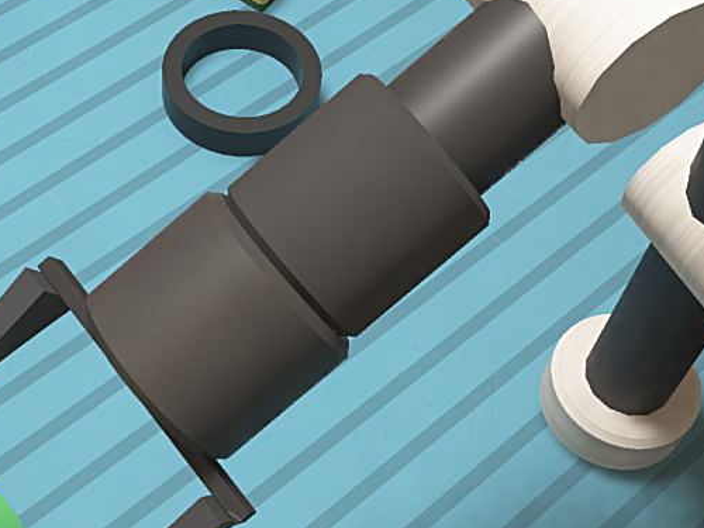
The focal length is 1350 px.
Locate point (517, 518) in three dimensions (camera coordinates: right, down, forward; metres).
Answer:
(0.088, 0.135, 0.724)

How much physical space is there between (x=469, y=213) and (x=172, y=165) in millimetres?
422

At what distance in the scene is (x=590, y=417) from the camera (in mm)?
722

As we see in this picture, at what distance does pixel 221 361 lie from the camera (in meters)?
0.418

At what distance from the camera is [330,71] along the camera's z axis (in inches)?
34.51

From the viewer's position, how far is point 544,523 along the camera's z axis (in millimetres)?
724

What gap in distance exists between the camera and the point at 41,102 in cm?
83.6

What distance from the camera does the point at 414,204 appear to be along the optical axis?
419mm

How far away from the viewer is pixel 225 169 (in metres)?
0.824

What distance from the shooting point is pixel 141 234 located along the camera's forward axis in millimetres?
791

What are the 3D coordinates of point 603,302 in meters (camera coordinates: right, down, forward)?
(0.148, 0.022, 0.804)

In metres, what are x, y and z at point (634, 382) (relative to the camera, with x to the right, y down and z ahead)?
(0.144, 0.060, 0.698)

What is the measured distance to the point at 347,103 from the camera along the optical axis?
1.411 feet
